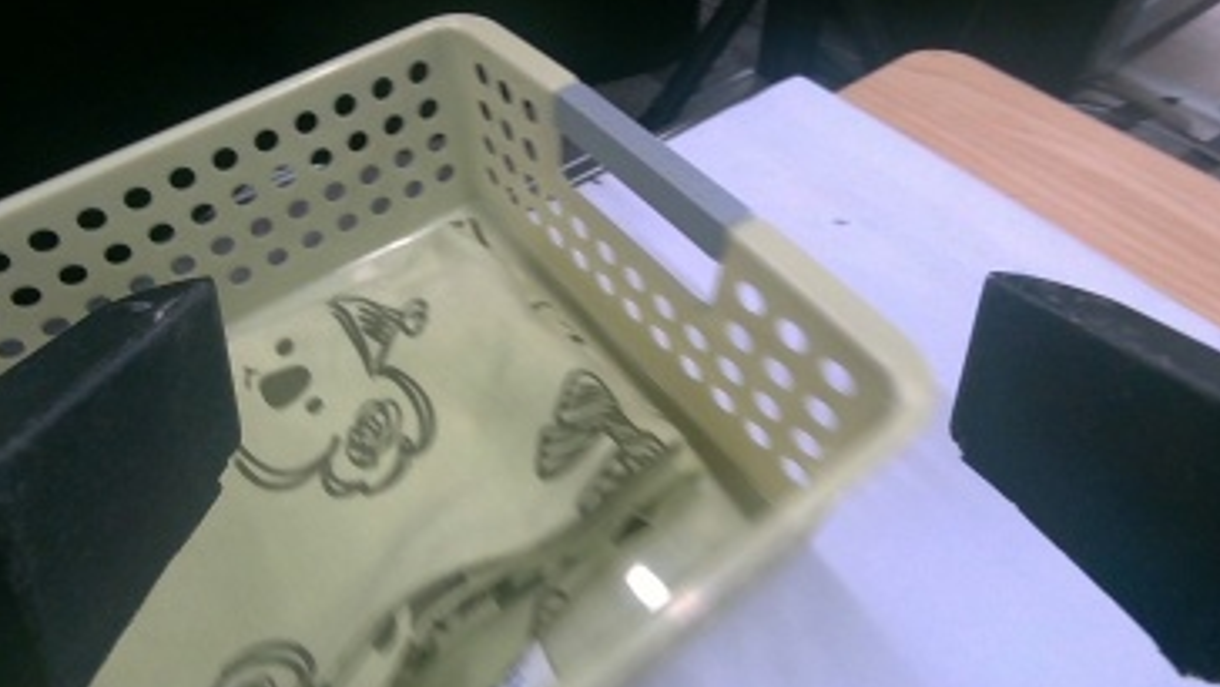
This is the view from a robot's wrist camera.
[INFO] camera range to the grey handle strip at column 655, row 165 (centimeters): 21
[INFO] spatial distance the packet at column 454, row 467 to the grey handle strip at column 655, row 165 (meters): 0.10
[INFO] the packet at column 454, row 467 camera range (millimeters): 203
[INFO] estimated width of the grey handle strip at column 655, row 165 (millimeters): 15
